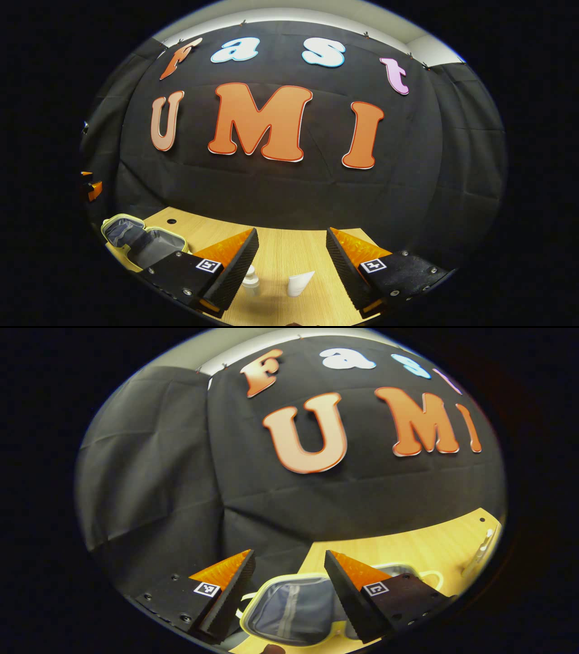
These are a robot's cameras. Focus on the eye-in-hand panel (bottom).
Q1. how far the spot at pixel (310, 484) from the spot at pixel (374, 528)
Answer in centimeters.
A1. 27.3 cm

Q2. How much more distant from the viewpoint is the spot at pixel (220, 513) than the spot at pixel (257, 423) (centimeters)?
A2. 17.5 cm

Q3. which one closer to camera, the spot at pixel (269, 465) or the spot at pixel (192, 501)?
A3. the spot at pixel (269, 465)

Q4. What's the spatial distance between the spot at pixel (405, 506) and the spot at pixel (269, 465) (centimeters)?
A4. 45.8 cm

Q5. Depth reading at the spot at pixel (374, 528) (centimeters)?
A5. 40.9 cm

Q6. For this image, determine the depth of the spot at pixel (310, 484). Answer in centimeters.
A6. 41.9 cm

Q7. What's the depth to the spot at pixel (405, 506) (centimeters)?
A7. 34.8 cm

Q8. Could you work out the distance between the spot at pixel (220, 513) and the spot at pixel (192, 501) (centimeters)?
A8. 15.1 cm

